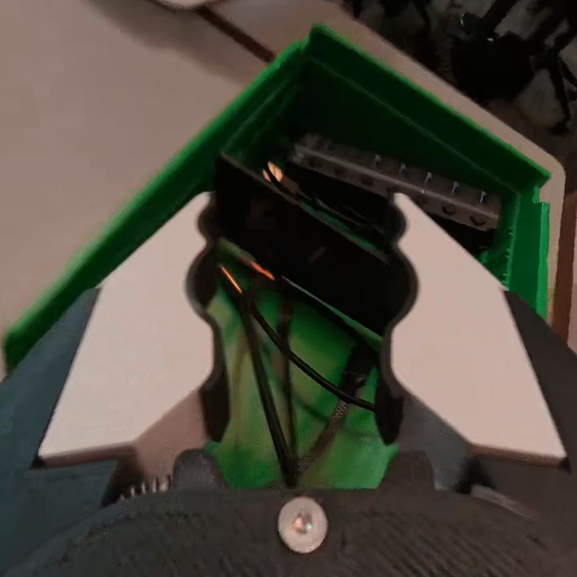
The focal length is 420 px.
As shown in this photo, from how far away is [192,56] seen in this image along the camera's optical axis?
0.372 metres

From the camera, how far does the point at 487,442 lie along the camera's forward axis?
0.065 m

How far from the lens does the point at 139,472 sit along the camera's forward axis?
0.228 feet

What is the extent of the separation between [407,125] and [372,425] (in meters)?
0.224

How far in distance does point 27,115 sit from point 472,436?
13.67 inches

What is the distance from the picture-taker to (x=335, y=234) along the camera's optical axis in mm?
237

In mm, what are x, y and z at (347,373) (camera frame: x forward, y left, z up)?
(294, -41, -55)

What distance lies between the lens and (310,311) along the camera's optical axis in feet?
1.007

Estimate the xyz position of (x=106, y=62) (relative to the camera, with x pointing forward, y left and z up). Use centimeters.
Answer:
(33.6, 15.2, 19.2)

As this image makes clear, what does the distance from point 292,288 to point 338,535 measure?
24.8 centimetres

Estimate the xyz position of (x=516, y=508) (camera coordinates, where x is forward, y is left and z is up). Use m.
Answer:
(0.058, -0.030, -0.028)

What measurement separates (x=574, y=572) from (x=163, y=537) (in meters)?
0.046

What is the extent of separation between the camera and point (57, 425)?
6.9 centimetres

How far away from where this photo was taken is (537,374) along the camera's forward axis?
2.89 inches

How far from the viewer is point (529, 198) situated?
0.304 metres

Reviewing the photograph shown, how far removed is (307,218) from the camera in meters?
0.233
